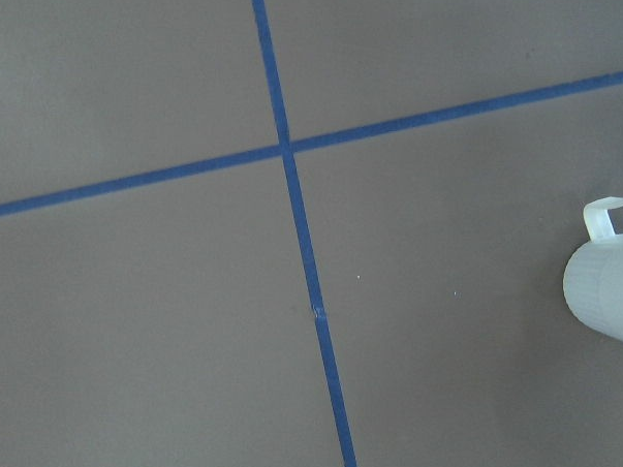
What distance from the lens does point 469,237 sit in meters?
0.387

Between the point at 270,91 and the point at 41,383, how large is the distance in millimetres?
306

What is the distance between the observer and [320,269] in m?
0.391

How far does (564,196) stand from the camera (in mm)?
385

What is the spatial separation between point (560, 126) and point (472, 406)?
0.236 meters

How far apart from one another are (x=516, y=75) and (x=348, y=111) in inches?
5.42

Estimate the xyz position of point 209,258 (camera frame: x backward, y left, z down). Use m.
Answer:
(-0.394, 0.084, 0.021)

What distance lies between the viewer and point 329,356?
1.274 feet

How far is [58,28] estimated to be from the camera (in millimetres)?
403

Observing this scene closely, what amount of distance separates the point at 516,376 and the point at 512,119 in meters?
0.207

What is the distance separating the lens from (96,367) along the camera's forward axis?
15.56 inches

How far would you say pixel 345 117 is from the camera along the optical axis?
0.393 m

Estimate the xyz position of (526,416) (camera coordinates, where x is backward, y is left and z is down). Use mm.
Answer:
(-381, -172, 147)

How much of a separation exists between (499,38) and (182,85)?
26.1cm

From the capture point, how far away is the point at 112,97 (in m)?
0.400

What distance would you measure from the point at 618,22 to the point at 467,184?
0.179 meters

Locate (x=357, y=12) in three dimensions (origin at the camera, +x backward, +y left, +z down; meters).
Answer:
(-0.394, -0.038, -0.180)

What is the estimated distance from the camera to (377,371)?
38.7cm
